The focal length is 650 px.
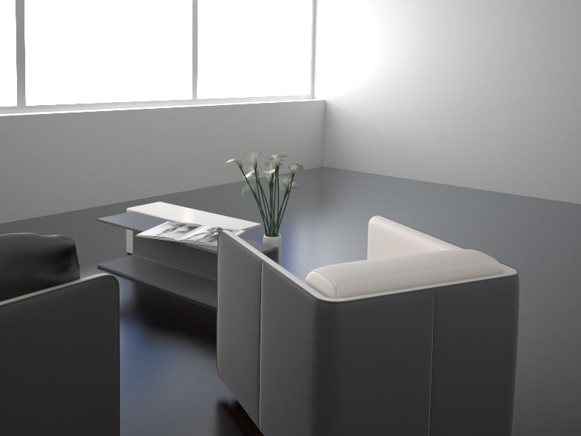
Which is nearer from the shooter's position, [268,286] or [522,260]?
[268,286]

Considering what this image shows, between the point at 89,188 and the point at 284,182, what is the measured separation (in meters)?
2.57

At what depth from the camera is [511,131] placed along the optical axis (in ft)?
22.4

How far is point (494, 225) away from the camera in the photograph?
5.60 m

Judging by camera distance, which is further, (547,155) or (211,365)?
(547,155)

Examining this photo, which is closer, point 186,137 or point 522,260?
point 522,260

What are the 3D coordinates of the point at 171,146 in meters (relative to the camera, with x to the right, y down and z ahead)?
(-1.20, -0.71, 6.49)

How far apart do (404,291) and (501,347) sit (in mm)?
440

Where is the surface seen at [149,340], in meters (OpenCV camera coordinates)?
(-0.67, 0.57, 3.23)

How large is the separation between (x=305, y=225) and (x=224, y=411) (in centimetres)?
293

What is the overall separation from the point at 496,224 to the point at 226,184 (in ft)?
9.49

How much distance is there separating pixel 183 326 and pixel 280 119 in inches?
183

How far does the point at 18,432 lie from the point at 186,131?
4917 mm

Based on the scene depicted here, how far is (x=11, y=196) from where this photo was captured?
5308 millimetres

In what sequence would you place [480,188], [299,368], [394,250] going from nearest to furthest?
[299,368] < [394,250] < [480,188]

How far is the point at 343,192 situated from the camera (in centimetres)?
683

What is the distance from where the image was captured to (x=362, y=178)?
7.72m

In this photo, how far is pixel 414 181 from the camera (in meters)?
7.55

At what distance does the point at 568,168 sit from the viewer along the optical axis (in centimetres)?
653

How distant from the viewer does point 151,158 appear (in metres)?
6.33

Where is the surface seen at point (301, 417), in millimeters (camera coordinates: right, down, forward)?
(32, 585, 2059)

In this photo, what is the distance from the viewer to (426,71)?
7.31 metres

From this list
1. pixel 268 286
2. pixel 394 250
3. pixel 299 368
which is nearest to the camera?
pixel 299 368
